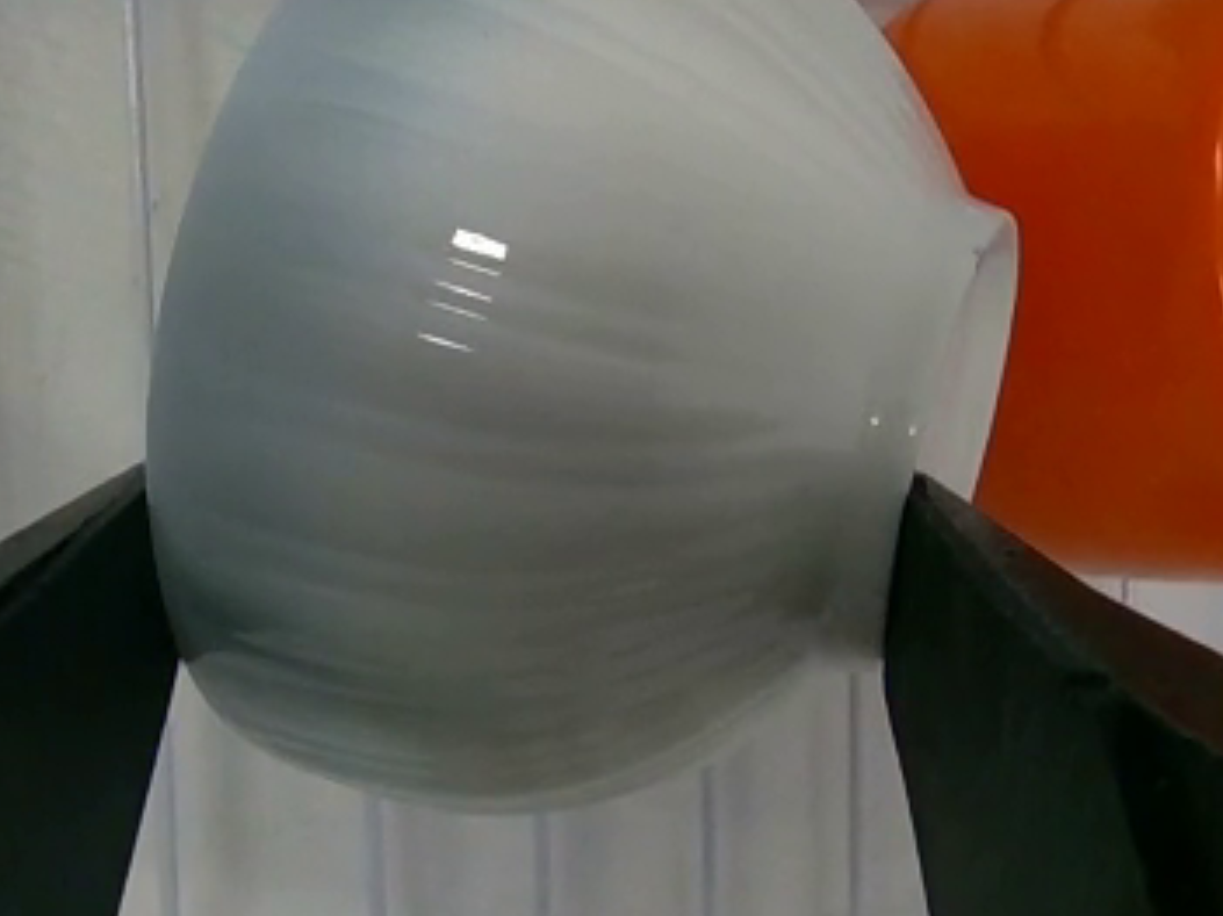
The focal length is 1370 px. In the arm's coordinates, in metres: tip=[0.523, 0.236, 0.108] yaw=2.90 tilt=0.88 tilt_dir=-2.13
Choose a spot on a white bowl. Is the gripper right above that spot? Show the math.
White bowl: at (594, 287)
Going straight down, the gripper lands at: (529, 500)
Offset right in the picture ≈ -0.003 m
Offset up in the picture ≈ 0.024 m
Picture right, in the arm's axes = (cos(yaw), sin(yaw)) = (cos(2.90), sin(2.90)) = (-0.971, 0.239)
Picture up, in the arm's axes = (-sin(yaw), cos(yaw)) = (-0.239, -0.971)
Move = offset right × picture right + offset up × picture up = -0.003 × (-0.971, 0.239) + 0.024 × (-0.239, -0.971) = (-0.003, -0.024) m
Goal = tip + move = (0.523, 0.236) + (-0.003, -0.024) = (0.520, 0.212) m
Length of the move = √((-0.003)² + (-0.024)²) = 0.024 m
Lined up (within 0.02 m)? 0.024 ≥ 0.02, so no
